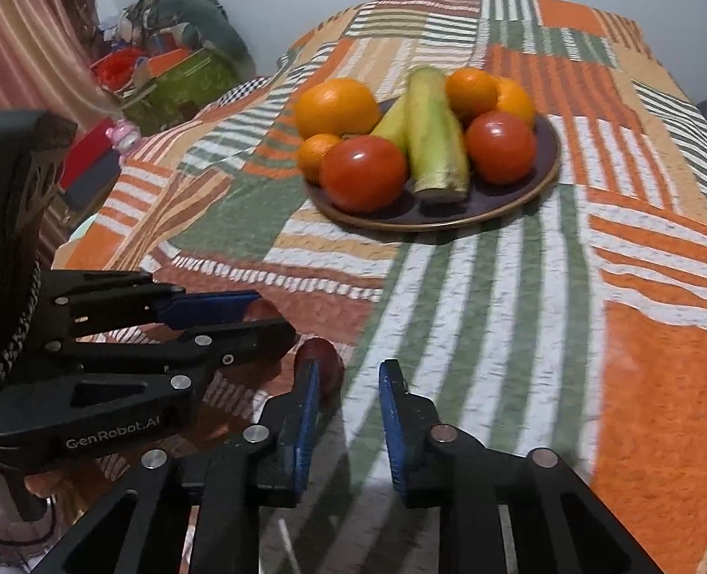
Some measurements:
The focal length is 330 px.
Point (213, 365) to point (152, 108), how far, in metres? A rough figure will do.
roughly 1.58 m
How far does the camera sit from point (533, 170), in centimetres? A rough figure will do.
Depth: 18 cm.
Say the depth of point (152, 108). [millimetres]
1147 mm, roughly.
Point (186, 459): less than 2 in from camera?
No
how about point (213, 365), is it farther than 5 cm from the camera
Yes
